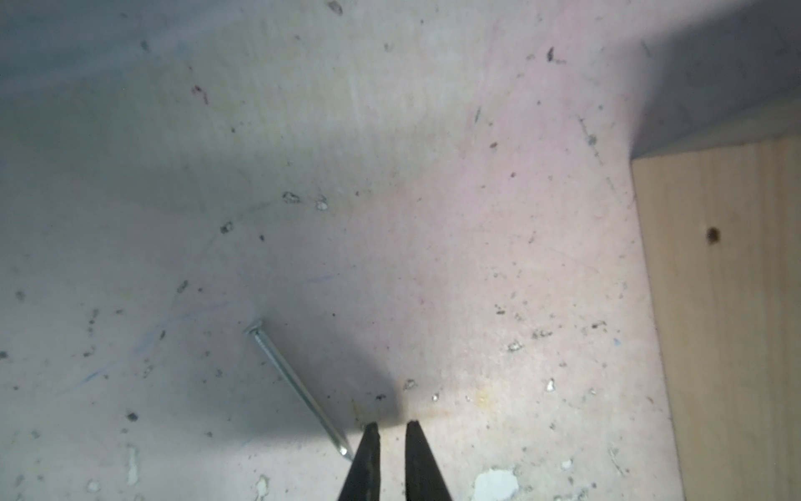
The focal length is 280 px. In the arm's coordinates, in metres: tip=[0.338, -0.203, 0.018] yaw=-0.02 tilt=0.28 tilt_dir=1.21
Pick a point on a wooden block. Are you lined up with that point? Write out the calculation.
Wooden block: at (719, 201)
Spot straight below the gripper: (390, 417)
Gap right in the image ~ 0.077 m
Gap up in the image ~ 0.070 m
Image right, in the arm's axes = (cos(yaw), sin(yaw)) = (cos(-0.02), sin(-0.02)) = (1.000, -0.020)
Image up, in the arm's axes = (-sin(yaw), cos(yaw)) = (0.020, 1.000)
Move = gap right * image right + gap up * image up = 0.077 * (1.000, -0.020) + 0.070 * (0.020, 1.000) = (0.078, 0.068) m
Target = tip + move = (0.338, -0.203) + (0.078, 0.068) = (0.416, -0.135) m
Distance to move = sqrt(0.078**2 + 0.068**2) = 0.103 m
Lined up (within 0.02 m)? 0.103 >= 0.02, so no
